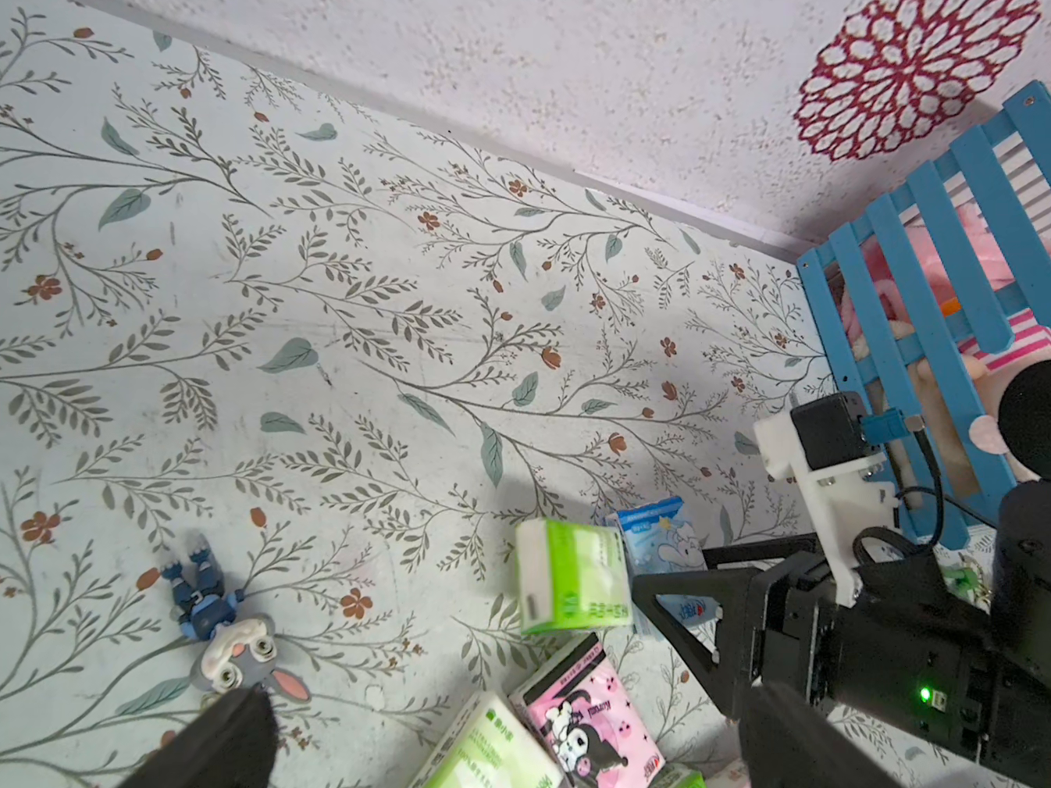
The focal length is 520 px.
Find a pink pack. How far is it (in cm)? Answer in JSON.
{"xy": [571, 700], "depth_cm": 27.4}
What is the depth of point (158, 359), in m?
0.28
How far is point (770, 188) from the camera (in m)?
0.55
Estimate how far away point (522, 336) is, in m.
0.38
